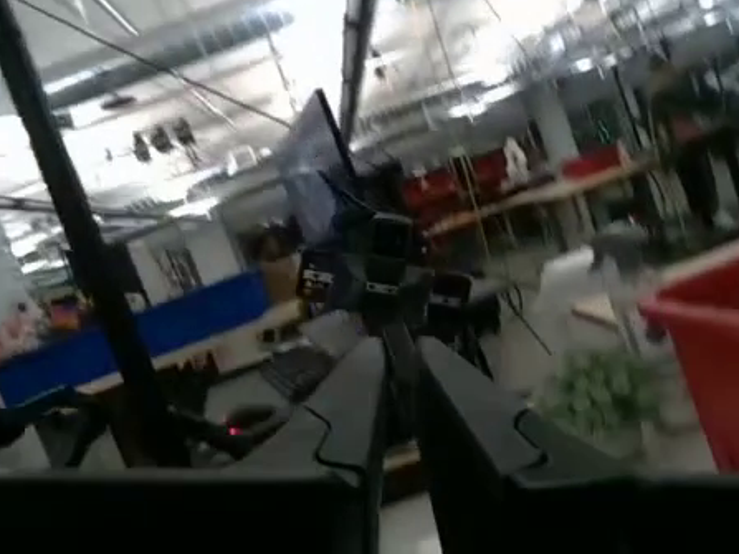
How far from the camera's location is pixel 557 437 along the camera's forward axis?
0.221ft

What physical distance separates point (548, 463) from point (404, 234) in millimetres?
469

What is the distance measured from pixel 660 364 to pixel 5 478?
30.51 inches

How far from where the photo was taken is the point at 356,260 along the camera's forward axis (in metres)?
0.510

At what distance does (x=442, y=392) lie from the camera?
0.085 metres

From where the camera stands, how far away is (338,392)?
79 millimetres

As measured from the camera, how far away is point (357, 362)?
0.301ft

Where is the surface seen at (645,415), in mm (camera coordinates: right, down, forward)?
(336, 170, 668)

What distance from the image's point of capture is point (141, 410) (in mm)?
700

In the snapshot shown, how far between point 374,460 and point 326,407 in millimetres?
10

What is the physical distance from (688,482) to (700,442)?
723mm

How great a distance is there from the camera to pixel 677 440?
2.150ft

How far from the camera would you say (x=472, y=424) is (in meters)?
0.073

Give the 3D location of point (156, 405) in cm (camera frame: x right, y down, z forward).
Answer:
(-28.6, 17.3, 70.2)

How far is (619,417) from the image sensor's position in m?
0.653

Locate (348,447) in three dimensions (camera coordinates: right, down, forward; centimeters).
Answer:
(-0.3, 2.0, 6.3)

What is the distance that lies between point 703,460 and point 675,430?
70mm

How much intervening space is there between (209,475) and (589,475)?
4.2 centimetres
